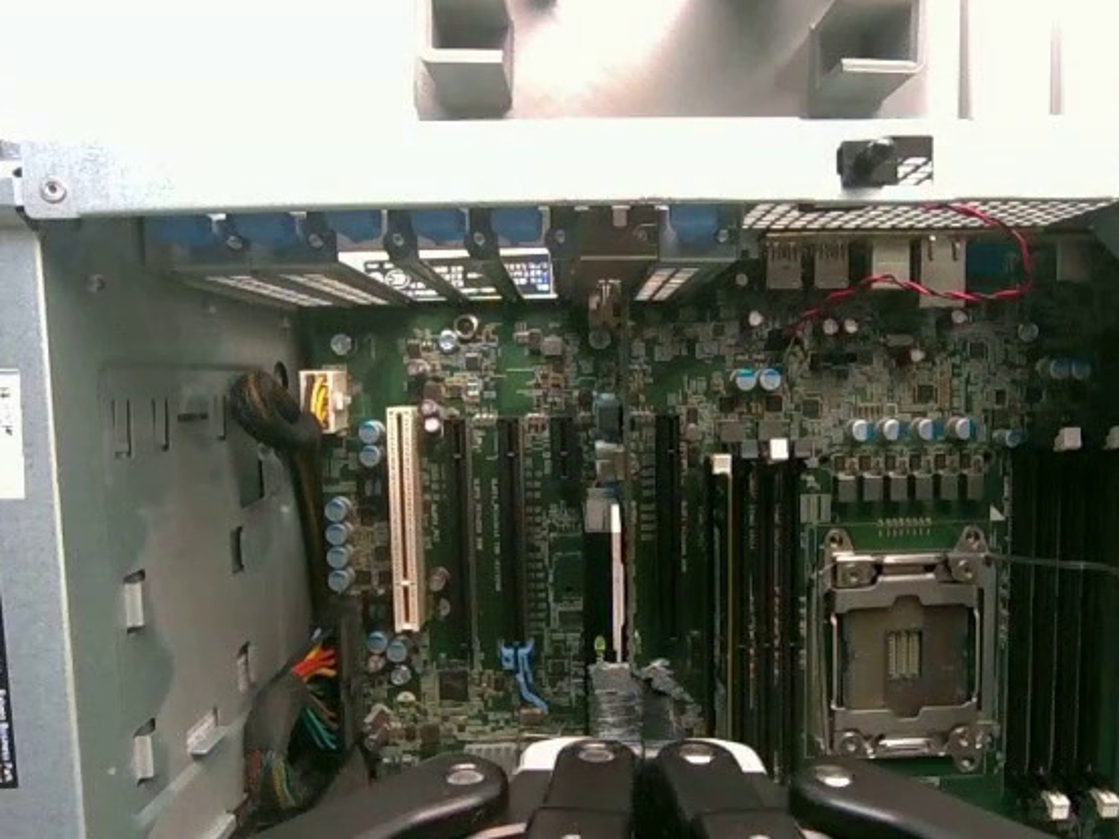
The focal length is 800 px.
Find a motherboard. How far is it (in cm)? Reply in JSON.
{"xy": [720, 511], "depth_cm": 29.7}
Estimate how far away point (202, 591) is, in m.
0.229
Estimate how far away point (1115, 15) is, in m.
0.326
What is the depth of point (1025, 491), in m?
0.317
